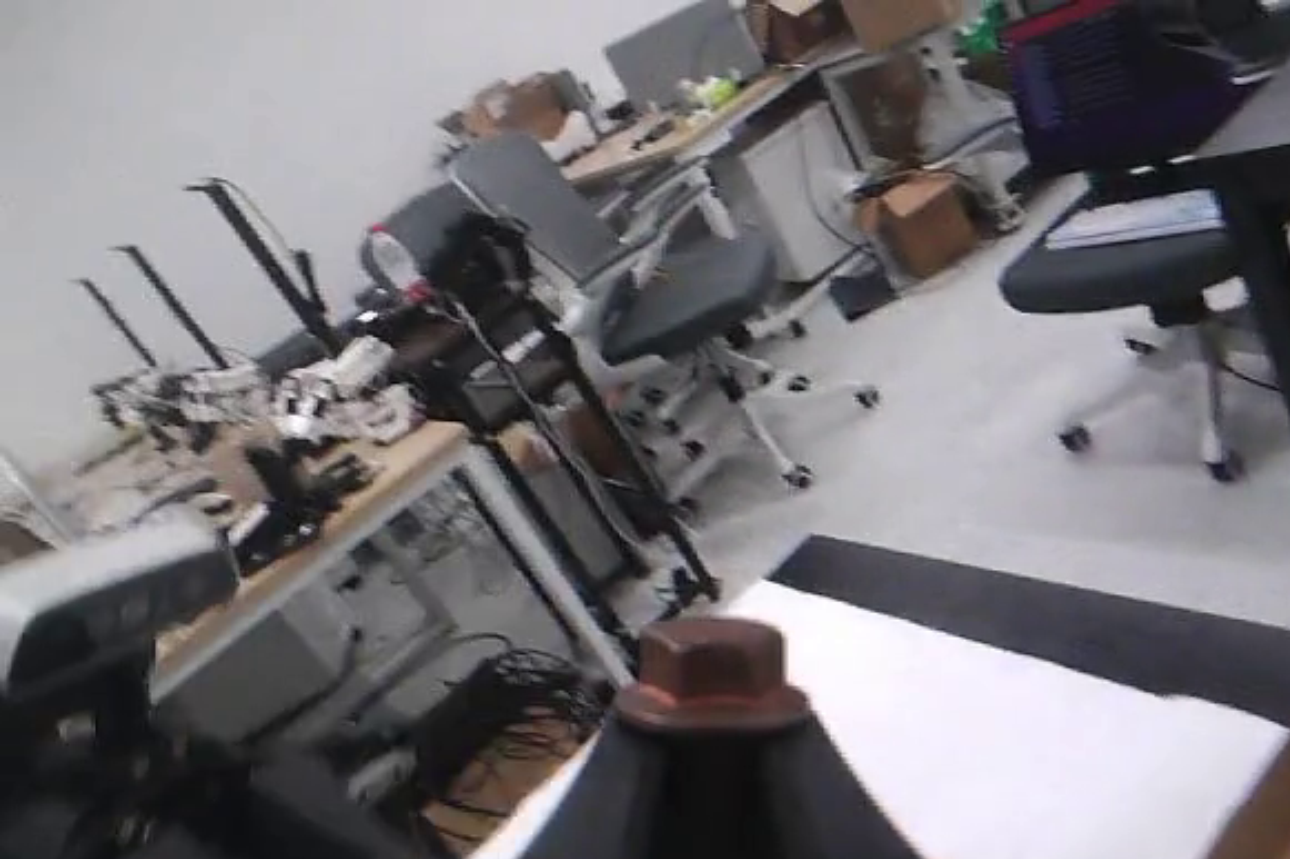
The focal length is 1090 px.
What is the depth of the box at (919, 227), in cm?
332.9
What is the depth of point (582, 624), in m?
2.126
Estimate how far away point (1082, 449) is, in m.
2.228
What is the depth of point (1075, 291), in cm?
187.5
